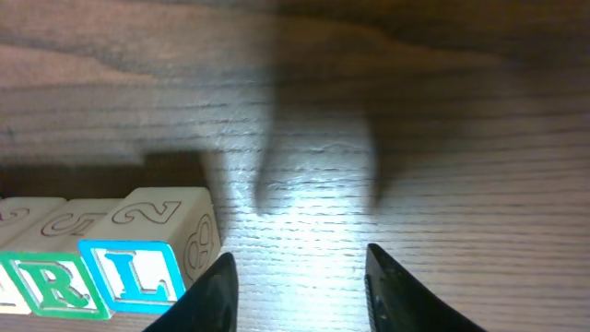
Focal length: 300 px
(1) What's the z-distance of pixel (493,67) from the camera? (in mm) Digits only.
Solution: 81
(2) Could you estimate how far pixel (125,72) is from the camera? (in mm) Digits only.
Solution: 94
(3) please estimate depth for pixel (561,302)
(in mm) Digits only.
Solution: 114
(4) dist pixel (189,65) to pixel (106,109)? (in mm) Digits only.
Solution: 35
